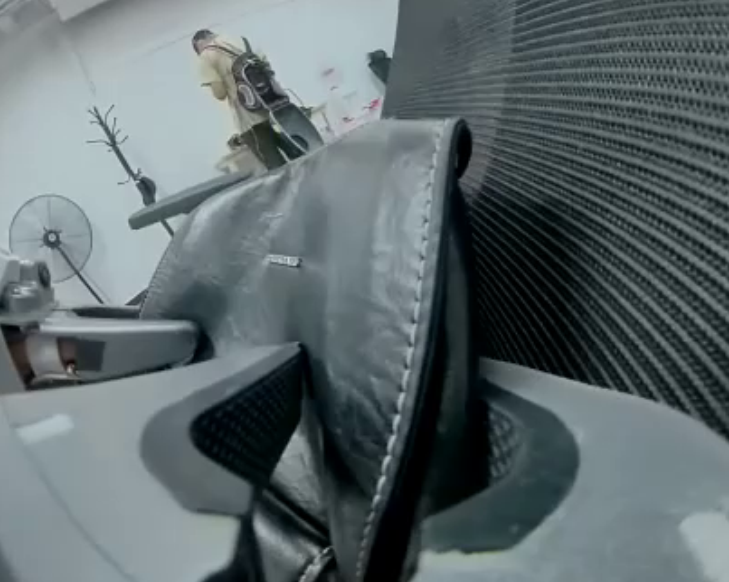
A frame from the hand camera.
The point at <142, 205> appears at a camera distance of 2.07 meters.
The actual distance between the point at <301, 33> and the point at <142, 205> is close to 2.58 meters.
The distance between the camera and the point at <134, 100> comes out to 1.67 meters.
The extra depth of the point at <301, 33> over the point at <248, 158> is 0.44 meters.
